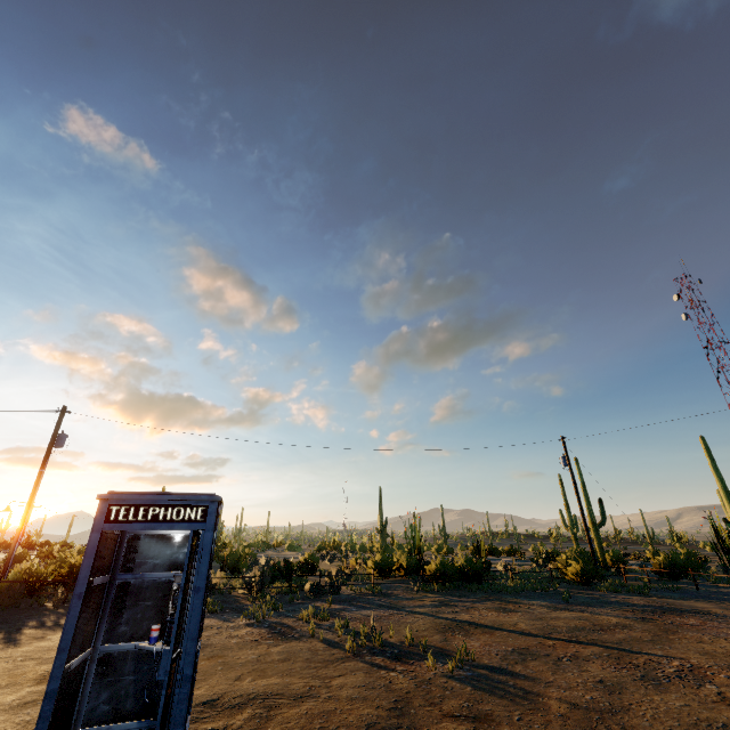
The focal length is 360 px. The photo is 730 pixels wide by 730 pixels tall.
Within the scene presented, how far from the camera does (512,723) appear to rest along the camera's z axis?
5.12 m

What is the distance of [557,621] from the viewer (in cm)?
1165

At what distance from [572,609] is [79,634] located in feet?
52.6

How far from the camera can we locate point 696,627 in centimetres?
1048

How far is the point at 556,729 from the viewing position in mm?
4930

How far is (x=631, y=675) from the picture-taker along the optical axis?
6.73m

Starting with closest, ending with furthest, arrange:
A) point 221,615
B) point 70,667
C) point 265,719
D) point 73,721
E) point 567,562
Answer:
point 70,667 → point 73,721 → point 265,719 → point 221,615 → point 567,562

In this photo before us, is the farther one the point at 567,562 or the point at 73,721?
the point at 567,562

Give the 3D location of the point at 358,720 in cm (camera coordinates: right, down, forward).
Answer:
(-9, 503, 516)

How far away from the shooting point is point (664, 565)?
23.1 metres

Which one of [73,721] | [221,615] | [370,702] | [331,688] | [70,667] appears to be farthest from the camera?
[221,615]

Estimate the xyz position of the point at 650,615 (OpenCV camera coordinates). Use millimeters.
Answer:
(9852, 8633, 12586)

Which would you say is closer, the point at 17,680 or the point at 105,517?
the point at 105,517

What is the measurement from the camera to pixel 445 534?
70.8m

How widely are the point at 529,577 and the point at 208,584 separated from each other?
24.3 meters

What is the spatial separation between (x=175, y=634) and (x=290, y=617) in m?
11.2

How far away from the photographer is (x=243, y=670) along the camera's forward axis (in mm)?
7375

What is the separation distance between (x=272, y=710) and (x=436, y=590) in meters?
15.6

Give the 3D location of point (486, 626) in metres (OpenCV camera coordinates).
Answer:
(3.63, 7.82, 10.90)

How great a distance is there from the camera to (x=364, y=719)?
5.20 m

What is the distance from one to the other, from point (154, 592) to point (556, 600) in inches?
686

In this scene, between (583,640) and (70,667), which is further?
(583,640)

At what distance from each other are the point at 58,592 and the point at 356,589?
1211 cm
